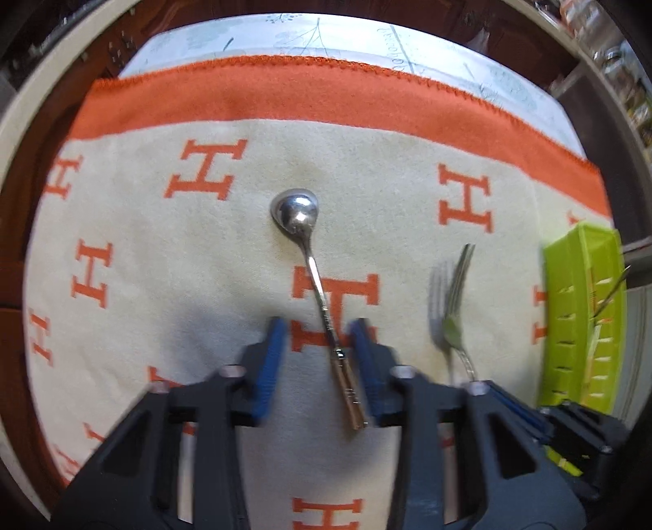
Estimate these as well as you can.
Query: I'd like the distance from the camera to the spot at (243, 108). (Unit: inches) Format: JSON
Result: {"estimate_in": 6}
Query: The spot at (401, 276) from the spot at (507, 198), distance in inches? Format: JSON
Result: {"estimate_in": 4}
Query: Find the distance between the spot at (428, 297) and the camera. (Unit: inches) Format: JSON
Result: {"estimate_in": 5}
